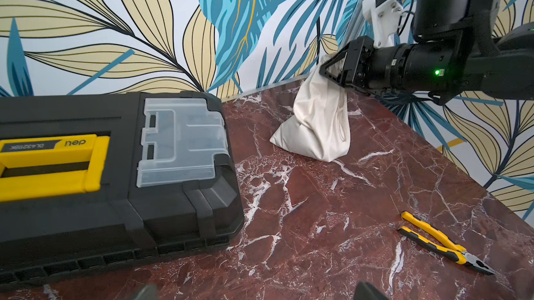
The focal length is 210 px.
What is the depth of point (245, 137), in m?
0.52
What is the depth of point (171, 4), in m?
0.39
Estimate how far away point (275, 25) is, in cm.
54.7
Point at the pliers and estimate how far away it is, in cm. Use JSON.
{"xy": [453, 251], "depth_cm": 40.5}
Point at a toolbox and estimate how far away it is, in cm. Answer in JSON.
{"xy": [99, 181], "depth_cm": 21.1}
